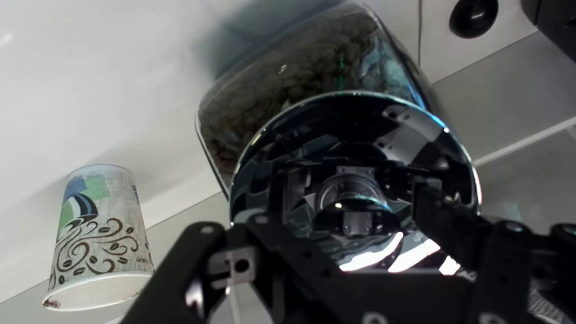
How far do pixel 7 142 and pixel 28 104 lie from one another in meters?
0.048

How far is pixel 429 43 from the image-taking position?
30.9 cm

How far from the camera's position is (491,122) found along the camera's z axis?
1.110ft

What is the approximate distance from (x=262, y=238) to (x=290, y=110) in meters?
0.070

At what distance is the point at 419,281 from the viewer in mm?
92

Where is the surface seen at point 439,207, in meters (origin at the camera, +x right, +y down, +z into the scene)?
(0.064, 0.019, 0.142)

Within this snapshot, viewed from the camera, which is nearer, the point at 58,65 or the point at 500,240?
the point at 500,240

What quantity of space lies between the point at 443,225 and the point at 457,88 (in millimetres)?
274

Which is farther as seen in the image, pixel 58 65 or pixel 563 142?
pixel 563 142

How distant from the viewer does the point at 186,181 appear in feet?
1.274

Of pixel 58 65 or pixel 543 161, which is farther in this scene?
pixel 543 161

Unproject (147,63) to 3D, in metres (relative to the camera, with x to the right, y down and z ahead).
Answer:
(-0.103, -0.072, 0.238)

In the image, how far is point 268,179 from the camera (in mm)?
167

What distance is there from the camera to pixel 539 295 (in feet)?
0.374

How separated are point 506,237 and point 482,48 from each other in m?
0.301

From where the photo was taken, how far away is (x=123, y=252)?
0.897 ft

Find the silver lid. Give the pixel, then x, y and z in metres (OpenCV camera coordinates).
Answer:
(315, 119), at (0.012, -0.021, 0.158)

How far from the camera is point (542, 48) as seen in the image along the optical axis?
341 mm
